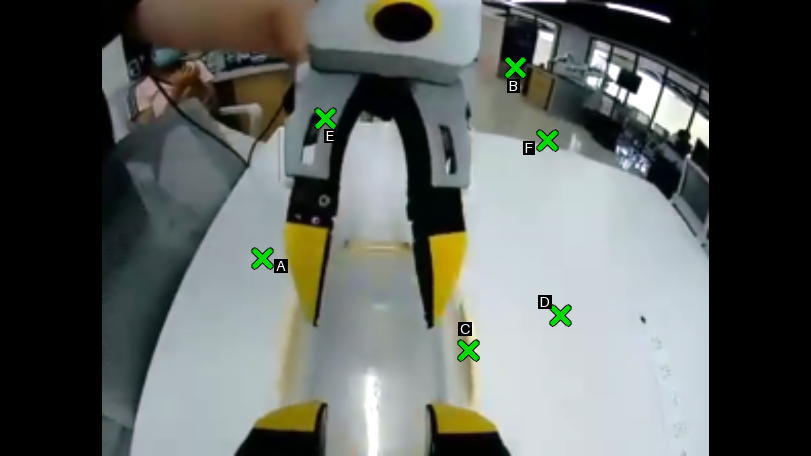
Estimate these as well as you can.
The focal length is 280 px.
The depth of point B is 530.9 cm.
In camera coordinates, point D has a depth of 26.9 cm.
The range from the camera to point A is 28.2 cm.
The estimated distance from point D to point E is 29.3 cm.
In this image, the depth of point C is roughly 23.1 cm.
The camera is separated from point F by 310.2 cm.
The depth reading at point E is 12.9 cm.
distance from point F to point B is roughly 344.2 cm
